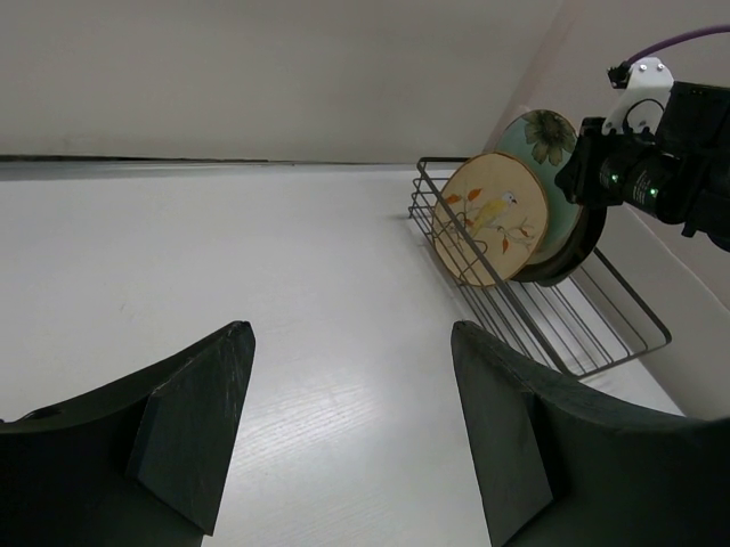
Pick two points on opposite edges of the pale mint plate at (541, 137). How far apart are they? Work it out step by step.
Actual span ≈ 18.8 cm
Opposite edges: (528, 113), (564, 242)
Span in the image = sqrt((564 - 528)^2 + (242 - 113)^2) = 134 px
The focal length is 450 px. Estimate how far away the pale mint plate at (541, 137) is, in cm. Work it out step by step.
Depth = focal length * actual span / span in the image = 450 * 18.8 / 134 = 63.1 cm
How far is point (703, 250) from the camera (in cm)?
69.8
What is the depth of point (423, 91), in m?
0.798
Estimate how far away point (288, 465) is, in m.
0.444
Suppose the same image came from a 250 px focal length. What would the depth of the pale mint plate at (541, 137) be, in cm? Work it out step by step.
Depth = focal length * actual span / span in the image = 250 * 18.8 / 134 = 35.1 cm
